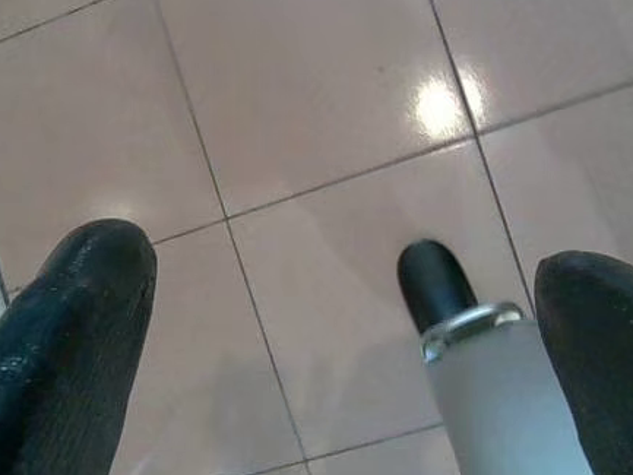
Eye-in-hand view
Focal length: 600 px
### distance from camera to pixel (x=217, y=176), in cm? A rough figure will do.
Estimated at 68 centimeters.

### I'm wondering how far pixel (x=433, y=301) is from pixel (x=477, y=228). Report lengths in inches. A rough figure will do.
Somewhere around 4 inches.

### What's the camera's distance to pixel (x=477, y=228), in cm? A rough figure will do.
64 centimeters, roughly.

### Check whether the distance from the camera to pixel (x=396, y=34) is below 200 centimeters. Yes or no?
yes

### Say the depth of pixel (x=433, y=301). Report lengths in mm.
Its depth is about 639 millimeters.

